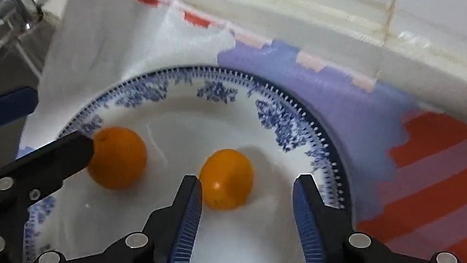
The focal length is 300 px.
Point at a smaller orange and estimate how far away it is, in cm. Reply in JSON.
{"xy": [225, 178], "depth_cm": 15.6}
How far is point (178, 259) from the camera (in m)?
0.077
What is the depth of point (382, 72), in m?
0.201
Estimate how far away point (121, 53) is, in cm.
25.1
